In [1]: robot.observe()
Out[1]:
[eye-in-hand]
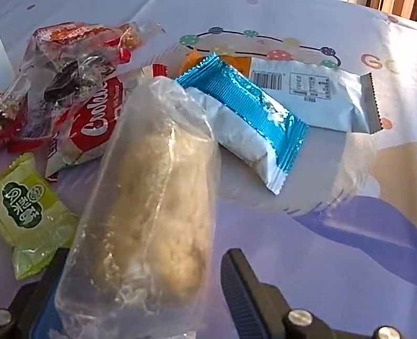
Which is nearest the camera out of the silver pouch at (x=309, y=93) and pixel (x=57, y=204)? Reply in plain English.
Comparing the silver pouch at (x=309, y=93) and pixel (x=57, y=204), the smaller distance from the camera belongs to pixel (x=57, y=204).

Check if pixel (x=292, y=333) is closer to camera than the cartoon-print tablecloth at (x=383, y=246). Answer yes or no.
Yes.

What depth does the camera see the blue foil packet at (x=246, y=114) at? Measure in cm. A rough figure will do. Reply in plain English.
As far as I can tell, the blue foil packet at (x=246, y=114) is 16 centimeters from the camera.

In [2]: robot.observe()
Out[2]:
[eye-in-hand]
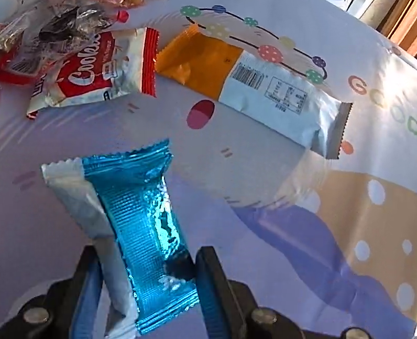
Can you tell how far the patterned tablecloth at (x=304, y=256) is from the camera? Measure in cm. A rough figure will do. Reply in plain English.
As far as I can tell, the patterned tablecloth at (x=304, y=256) is 17 centimeters from the camera.

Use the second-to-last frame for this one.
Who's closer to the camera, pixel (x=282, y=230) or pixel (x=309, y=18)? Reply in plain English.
From the camera's viewpoint, the closer of pixel (x=282, y=230) and pixel (x=309, y=18) is pixel (x=282, y=230).

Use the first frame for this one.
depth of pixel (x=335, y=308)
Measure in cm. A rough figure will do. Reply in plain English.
Pixel (x=335, y=308) appears at a camera distance of 13 centimeters.

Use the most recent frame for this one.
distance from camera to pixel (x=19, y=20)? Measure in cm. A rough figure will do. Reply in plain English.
Looking through the camera, pixel (x=19, y=20) is about 17 centimeters away.

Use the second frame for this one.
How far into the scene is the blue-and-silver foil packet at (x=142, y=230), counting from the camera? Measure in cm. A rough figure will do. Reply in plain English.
The z-distance from the camera to the blue-and-silver foil packet at (x=142, y=230) is 10 centimeters.

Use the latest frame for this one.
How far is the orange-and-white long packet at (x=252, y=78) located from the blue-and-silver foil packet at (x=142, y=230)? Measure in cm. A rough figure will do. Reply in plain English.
A string stretched from the orange-and-white long packet at (x=252, y=78) to the blue-and-silver foil packet at (x=142, y=230) would measure 13 centimeters.

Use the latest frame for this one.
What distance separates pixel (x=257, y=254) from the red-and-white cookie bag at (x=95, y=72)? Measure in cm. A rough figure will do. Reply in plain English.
Measured point to point, pixel (x=257, y=254) and the red-and-white cookie bag at (x=95, y=72) are 14 centimeters apart.

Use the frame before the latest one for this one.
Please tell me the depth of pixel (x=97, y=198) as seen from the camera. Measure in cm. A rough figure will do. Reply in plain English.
The distance from the camera to pixel (x=97, y=198) is 10 centimeters.

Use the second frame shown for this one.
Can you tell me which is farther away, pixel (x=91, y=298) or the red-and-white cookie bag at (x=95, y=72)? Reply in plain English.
Of the two, pixel (x=91, y=298) and the red-and-white cookie bag at (x=95, y=72), the farther is the red-and-white cookie bag at (x=95, y=72).

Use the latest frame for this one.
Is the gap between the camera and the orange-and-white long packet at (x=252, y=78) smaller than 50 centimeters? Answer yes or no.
Yes.

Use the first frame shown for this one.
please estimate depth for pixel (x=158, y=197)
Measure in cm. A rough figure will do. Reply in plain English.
The camera is separated from pixel (x=158, y=197) by 10 centimeters.

